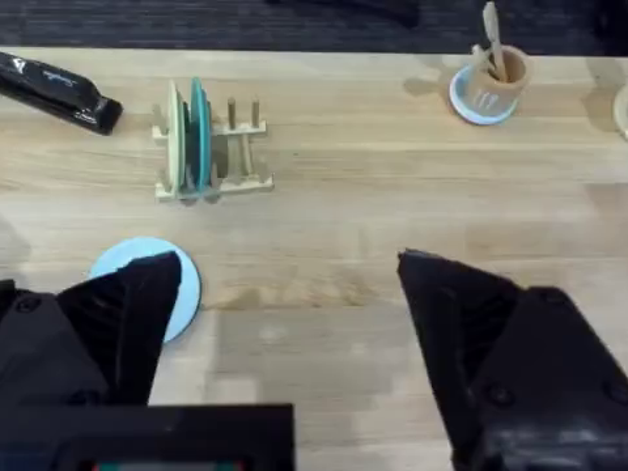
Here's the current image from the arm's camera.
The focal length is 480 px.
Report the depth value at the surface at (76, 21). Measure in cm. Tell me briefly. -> Depth: 150.5cm.
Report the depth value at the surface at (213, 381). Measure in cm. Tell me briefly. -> Depth: 47.4cm.
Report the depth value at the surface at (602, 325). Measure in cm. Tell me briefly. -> Depth: 55.1cm.
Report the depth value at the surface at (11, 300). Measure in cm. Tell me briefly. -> Depth: 33.0cm.
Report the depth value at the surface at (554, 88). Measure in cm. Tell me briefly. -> Depth: 62.9cm.
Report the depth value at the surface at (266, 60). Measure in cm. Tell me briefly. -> Depth: 58.1cm.
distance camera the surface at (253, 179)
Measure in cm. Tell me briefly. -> About 53.2cm from the camera.
